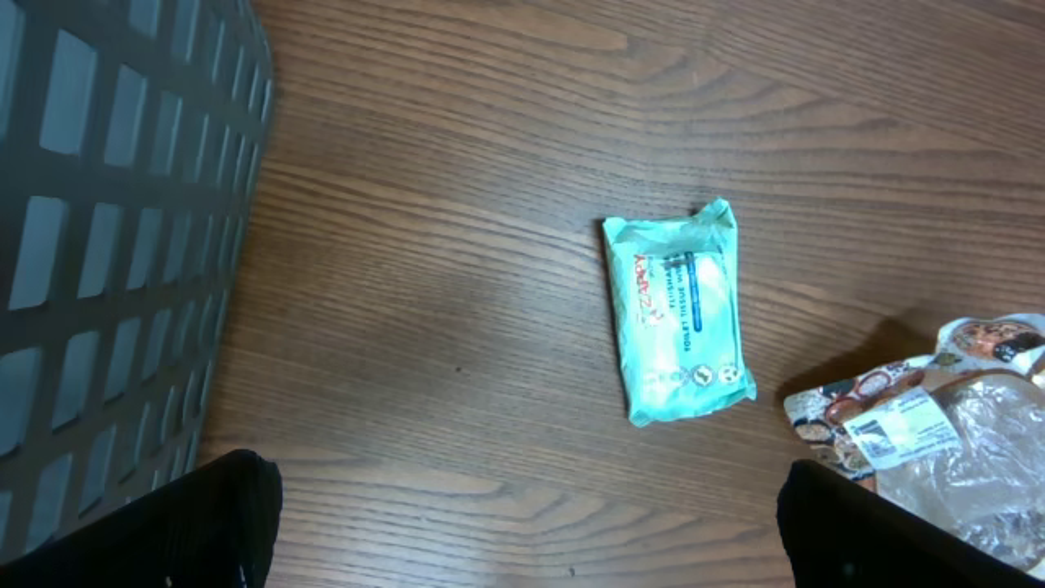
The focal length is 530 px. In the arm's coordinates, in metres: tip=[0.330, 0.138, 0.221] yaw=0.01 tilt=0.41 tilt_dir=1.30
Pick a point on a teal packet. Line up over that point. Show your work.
Teal packet: at (678, 311)
Spot straight below the gripper: (478, 326)
Offset right in the image ≈ 0.115 m
Offset up in the image ≈ 0.012 m
Image right, in the arm's axes = (cos(yaw), sin(yaw)) = (cos(0.01), sin(0.01)) = (1.000, 0.010)
Image up, in the arm's axes = (-sin(yaw), cos(yaw)) = (-0.010, 1.000)
Move = offset right × image right + offset up × image up = 0.115 × (1.000, 0.010) + 0.012 × (-0.010, 1.000) = (0.115, 0.013) m
New position = tip + move = (0.330, 0.138) + (0.115, 0.013) = (0.445, 0.151) m
Distance to move = √(0.115² + 0.013²) = 0.116 m
Already lined up (within 0.02 m)? 0.116 ≥ 0.02, so no
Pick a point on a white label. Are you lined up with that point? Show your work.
White label: at (898, 428)
Spot straight below the gripper: (478, 326)
Offset right in the image ≈ 0.246 m
Offset up in the image ≈ -0.056 m
Image right, in the arm's axes = (cos(yaw), sin(yaw)) = (cos(0.01), sin(0.01)) = (1.000, 0.010)
Image up, in the arm's axes = (-sin(yaw), cos(yaw)) = (-0.010, 1.000)
Move = offset right × image right + offset up × image up = 0.246 × (1.000, 0.010) + (-0.056) × (-0.010, 1.000) = (0.247, -0.054) m
New position = tip + move = (0.330, 0.138) + (0.247, -0.054) = (0.577, 0.084) m
Distance to move = √(0.247² + (-0.054)²) = 0.253 m
Lined up (within 0.02 m)? 0.253 ≥ 0.02, so no
